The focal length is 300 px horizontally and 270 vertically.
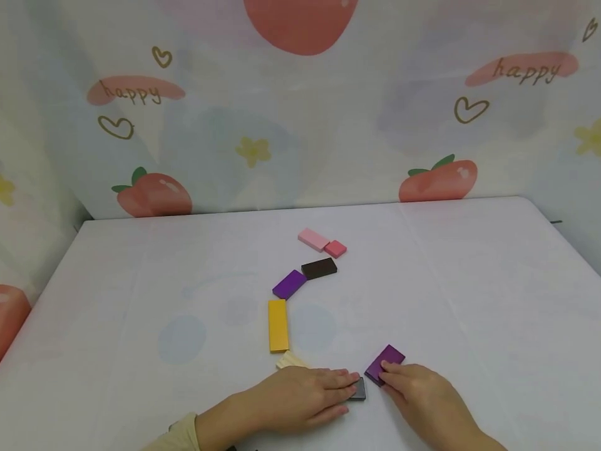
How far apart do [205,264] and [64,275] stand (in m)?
0.276

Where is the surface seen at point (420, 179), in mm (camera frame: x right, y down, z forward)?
(249, -106, 643)

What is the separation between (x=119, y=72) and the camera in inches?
17.48

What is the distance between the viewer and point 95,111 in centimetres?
49.1

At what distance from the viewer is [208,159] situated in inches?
22.44

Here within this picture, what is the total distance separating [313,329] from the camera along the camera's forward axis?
0.477 metres

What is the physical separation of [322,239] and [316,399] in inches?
12.59

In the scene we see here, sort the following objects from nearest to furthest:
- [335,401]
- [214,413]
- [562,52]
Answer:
[214,413], [335,401], [562,52]

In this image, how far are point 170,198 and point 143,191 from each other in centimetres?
5.6

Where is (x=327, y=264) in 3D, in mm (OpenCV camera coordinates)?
(49, 80, 565)

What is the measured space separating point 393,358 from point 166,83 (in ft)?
1.874

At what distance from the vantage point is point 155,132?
52.9 centimetres

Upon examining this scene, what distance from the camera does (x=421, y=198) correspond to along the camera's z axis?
68.8 cm

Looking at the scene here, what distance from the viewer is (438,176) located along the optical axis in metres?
0.640

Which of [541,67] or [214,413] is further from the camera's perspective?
[541,67]

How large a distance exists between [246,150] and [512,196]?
58.2 cm

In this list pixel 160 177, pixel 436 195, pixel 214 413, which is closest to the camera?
pixel 214 413

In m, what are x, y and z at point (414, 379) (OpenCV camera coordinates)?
(0.131, 0.197, 0.356)

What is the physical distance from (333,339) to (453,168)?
0.441 m

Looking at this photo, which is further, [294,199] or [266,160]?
[294,199]

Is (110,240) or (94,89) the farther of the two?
(110,240)

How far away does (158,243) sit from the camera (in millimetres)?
629

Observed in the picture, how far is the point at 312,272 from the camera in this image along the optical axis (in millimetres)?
553
